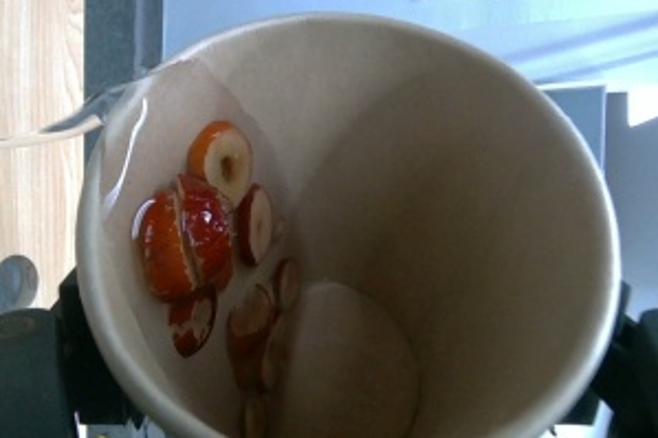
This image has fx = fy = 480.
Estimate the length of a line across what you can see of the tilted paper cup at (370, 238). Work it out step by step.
True size ~ 7.8 cm
Endpoints: (78, 238), (617, 238)
Apparent size = 617 - 78 = 539 px
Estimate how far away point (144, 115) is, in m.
0.083
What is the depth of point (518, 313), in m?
0.085
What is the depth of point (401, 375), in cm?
14.6
